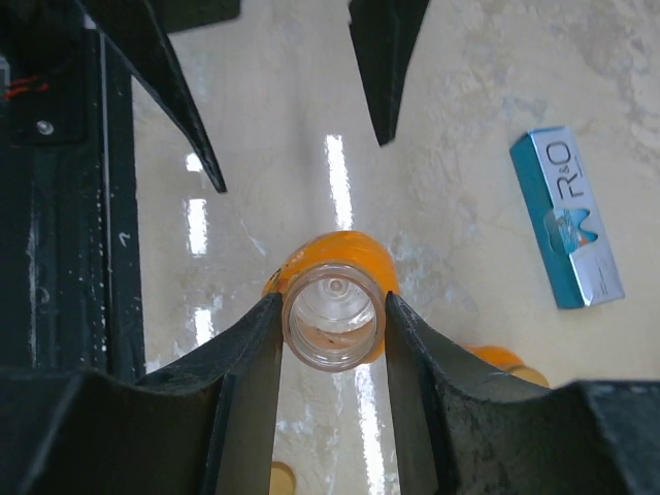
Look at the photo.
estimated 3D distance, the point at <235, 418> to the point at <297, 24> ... 49 cm.
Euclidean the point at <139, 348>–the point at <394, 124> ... 33 cm.
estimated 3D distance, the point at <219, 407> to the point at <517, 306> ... 42 cm.
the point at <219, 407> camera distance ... 6 cm.
